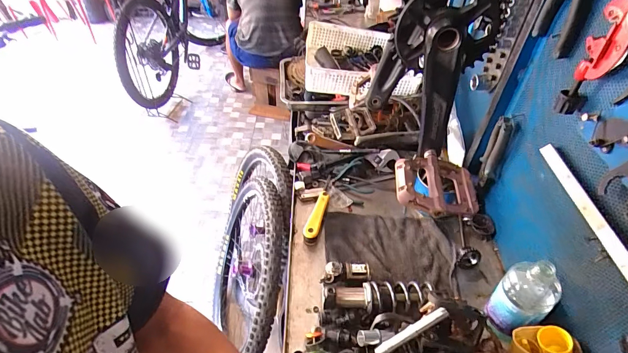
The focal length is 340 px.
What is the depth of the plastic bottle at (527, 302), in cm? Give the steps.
Endpoints: (484, 311), (559, 279)
True size ≈ 13.0 cm
Size in the image = √((559 − 484)² + (311 − 279)²) = 82 px
Depth = focal length × true size ÷ size in the image = 340 × 13.0 ÷ 82 = 53.9 cm
